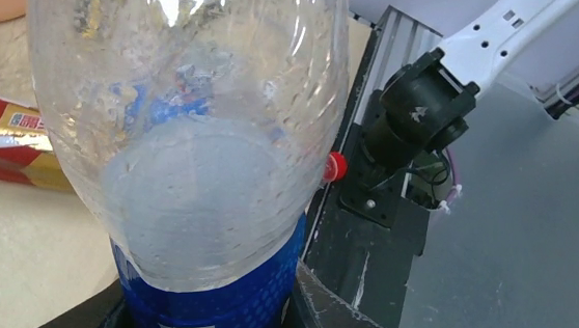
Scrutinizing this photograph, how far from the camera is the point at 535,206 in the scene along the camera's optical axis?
628 mm

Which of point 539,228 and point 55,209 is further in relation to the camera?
point 539,228

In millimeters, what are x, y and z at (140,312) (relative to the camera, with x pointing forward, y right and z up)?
(91, -32, -31)

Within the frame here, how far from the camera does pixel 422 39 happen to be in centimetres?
73.8

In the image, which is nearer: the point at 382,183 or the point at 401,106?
the point at 401,106

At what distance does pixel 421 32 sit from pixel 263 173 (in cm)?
73.2

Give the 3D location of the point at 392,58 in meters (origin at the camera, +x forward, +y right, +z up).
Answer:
(0.689, 0.151, 0.155)

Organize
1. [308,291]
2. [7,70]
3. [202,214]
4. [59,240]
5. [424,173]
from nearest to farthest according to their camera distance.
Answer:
[202,214] < [308,291] < [59,240] < [7,70] < [424,173]

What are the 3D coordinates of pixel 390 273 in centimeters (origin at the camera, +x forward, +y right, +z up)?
(48.5, 10.6, -11.7)

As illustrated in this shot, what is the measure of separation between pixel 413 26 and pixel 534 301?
0.44 metres

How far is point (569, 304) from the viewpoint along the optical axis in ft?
1.84

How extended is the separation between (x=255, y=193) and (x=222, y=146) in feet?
0.04

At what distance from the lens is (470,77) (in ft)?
1.42

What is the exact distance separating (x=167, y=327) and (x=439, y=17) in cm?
75.4

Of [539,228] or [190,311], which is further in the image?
[539,228]

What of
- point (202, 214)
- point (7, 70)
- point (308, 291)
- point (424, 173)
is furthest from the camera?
point (424, 173)

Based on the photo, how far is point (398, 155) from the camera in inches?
20.13

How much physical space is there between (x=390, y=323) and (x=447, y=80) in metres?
0.24

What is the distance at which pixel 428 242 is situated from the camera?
1.740 ft

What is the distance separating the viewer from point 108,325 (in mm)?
81

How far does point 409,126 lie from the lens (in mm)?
460

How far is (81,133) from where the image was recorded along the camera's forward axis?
3.01 inches

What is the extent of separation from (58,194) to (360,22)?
0.53m
